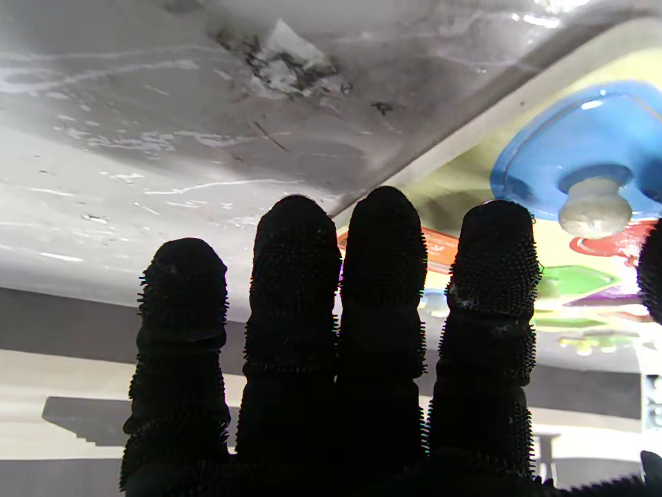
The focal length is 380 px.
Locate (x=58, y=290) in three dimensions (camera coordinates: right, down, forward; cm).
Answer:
(-26.0, 4.0, 38.4)

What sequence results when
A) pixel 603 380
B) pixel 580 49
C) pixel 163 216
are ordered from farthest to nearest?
pixel 603 380 > pixel 163 216 > pixel 580 49

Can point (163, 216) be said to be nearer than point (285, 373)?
No

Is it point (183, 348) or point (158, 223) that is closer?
point (183, 348)

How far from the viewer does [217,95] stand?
0.074m

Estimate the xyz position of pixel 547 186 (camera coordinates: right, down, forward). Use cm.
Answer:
(4.9, -1.4, 8.1)

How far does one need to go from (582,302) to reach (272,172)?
0.179 m

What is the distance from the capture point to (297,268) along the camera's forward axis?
0.265ft

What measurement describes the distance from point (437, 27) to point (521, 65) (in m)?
0.015

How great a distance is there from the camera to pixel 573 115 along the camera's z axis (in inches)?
2.49

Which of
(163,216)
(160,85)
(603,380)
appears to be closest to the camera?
(160,85)

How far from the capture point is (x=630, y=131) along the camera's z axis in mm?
63

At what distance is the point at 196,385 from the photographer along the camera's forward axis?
96 mm

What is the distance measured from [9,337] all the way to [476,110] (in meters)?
0.477

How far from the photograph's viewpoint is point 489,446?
0.082 m

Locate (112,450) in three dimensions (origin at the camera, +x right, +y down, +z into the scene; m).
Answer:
(-0.227, 0.212, 0.412)

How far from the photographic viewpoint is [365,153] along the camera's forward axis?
0.085 m

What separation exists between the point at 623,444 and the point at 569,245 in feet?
3.722

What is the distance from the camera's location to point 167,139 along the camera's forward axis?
3.62 inches

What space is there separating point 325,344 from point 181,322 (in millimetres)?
36

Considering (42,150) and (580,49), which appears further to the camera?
(42,150)

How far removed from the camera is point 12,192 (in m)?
0.140
